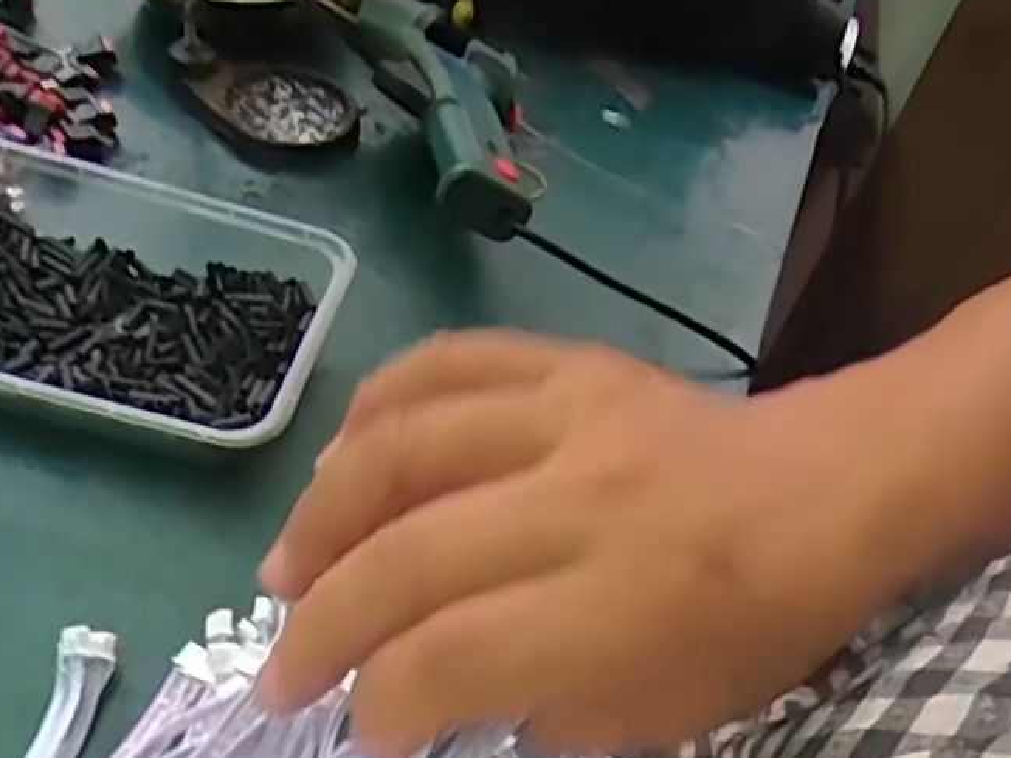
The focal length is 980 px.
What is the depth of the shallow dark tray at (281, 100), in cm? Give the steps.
Endpoints: (191, 93), (360, 109)
True span ≈ 8.2 cm
Span in pixels = √((360 − 191)² + (109 − 93)²) = 170 px
Depth = focal length × true span ÷ span in pixels = 980 × 8.2 ÷ 170 = 47.3 cm
